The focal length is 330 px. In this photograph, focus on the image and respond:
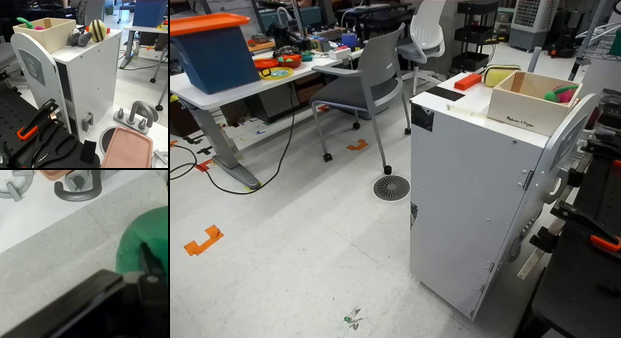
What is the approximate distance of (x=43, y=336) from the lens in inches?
3.83

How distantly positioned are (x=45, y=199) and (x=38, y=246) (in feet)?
2.077

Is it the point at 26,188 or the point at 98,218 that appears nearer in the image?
the point at 26,188

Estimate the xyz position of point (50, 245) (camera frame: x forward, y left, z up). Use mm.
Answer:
(1435, 144, 37)

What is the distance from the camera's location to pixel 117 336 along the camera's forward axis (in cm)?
12.5

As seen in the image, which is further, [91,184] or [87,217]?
[87,217]

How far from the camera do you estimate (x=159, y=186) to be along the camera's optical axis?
1.253 m

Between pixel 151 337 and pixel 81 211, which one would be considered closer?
pixel 151 337

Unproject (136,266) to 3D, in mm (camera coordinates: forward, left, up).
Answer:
(168, -27, -6)

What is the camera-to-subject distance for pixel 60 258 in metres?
1.468

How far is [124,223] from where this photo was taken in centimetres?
135.0

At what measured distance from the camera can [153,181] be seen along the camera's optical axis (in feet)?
4.077

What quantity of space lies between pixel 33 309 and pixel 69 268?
1.027 ft

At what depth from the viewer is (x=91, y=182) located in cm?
75.9

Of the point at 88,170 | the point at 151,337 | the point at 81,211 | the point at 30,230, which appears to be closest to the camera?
the point at 151,337

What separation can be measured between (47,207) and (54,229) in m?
0.553

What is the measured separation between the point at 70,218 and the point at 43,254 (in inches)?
8.66

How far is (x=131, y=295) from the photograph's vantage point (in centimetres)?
12.2

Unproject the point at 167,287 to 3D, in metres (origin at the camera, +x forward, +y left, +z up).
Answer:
(0.120, -0.031, -0.012)

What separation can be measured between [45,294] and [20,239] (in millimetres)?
740

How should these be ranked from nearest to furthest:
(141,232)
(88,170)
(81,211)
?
(141,232) → (88,170) → (81,211)

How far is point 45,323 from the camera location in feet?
0.338

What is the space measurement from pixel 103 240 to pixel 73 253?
0.147 meters
